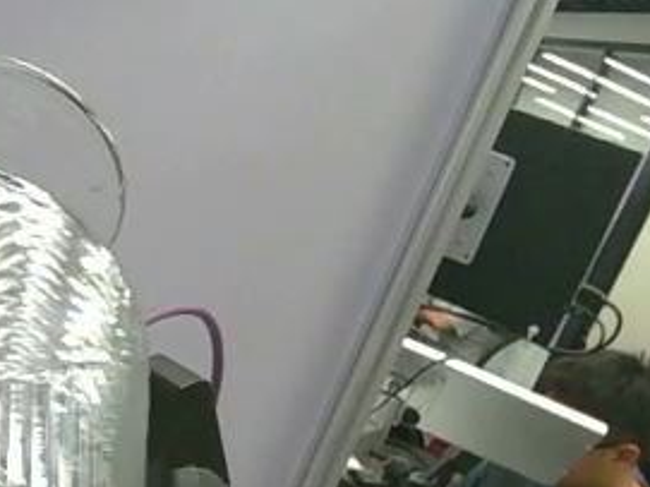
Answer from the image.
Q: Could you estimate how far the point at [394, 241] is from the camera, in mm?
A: 969mm
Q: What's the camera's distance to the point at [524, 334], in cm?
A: 112.2cm
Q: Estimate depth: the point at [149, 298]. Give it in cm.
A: 89.3cm
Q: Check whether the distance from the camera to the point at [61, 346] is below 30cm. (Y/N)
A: Y
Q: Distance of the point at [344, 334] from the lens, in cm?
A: 97.0cm
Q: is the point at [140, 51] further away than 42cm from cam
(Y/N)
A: Y
